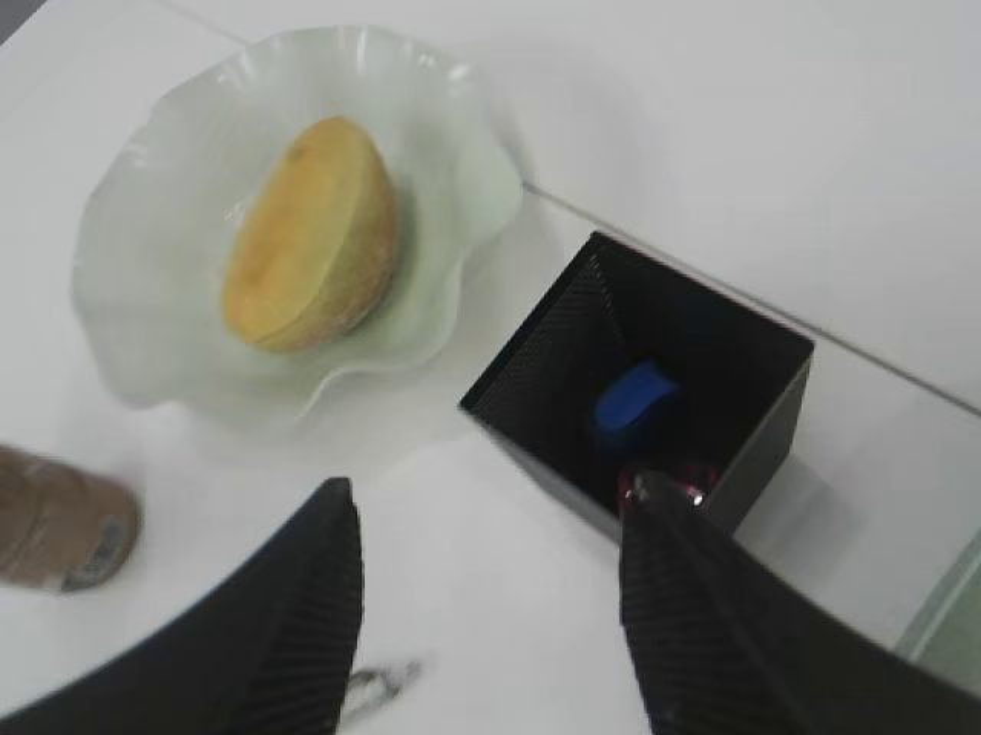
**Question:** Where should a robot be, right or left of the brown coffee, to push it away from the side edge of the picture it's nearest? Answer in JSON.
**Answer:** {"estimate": "left"}

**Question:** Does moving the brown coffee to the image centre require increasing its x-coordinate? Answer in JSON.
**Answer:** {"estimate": "yes"}

